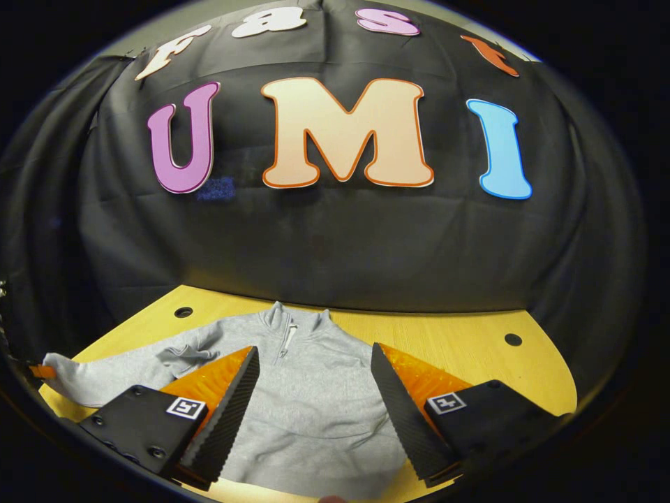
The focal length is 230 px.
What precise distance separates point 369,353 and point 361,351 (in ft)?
0.05

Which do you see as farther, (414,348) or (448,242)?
(448,242)

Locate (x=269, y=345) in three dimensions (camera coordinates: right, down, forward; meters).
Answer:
(-0.131, 0.217, 0.404)

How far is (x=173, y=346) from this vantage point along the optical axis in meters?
0.33

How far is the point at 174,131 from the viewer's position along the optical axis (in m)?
0.38

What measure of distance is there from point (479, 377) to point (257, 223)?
0.62m

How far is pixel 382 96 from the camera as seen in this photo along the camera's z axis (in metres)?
0.38

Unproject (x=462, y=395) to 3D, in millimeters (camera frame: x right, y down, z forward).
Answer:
(58, 70, 66)

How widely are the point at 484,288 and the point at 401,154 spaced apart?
0.43 meters

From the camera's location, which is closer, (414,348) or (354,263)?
(414,348)

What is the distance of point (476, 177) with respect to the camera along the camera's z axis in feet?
1.38

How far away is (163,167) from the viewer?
405mm

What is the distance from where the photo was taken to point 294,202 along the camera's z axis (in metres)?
0.48

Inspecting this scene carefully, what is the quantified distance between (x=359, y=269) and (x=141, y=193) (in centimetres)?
64.9

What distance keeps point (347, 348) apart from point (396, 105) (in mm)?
593

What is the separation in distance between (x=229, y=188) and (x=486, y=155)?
24.78 inches

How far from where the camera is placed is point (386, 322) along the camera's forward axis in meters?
0.51

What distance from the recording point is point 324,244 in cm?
50.5

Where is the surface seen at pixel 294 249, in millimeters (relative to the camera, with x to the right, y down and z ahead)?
(-95, -5, 518)

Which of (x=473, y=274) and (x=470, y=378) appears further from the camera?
(x=473, y=274)

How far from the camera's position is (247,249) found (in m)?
0.53
